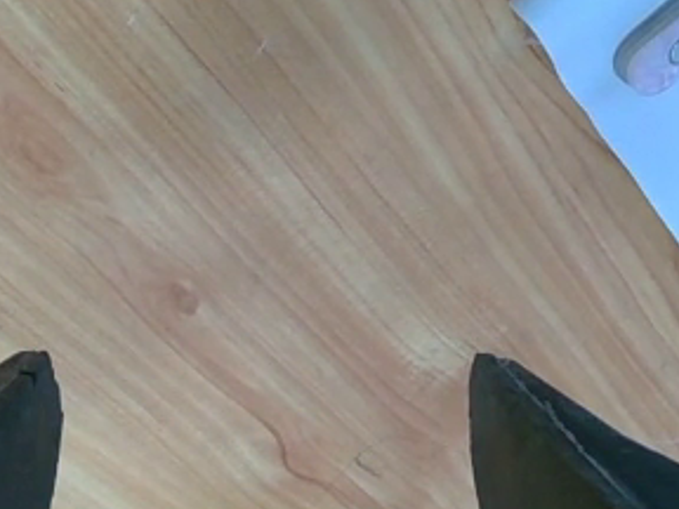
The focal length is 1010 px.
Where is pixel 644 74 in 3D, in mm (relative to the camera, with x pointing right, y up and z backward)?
(63, 38, -216)

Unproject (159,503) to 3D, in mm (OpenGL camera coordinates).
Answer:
(-45, -61, -247)

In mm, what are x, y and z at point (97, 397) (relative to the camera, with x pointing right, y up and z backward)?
(-55, -32, -226)

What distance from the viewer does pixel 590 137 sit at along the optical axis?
230 mm

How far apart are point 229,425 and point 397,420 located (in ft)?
0.143

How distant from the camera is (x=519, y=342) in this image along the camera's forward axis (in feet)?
0.838

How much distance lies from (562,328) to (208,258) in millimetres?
94

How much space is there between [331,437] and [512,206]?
0.073m

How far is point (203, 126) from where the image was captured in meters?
0.201

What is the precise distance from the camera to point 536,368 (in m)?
0.262

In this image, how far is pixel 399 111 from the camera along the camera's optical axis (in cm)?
21.3

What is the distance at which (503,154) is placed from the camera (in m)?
0.226

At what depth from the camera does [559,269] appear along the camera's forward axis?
24.7 cm

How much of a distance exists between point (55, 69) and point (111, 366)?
0.230ft

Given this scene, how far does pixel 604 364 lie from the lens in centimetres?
26.8

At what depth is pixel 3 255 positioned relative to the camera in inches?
7.92

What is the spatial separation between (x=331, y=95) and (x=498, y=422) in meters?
0.095

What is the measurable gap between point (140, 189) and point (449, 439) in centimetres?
11.1
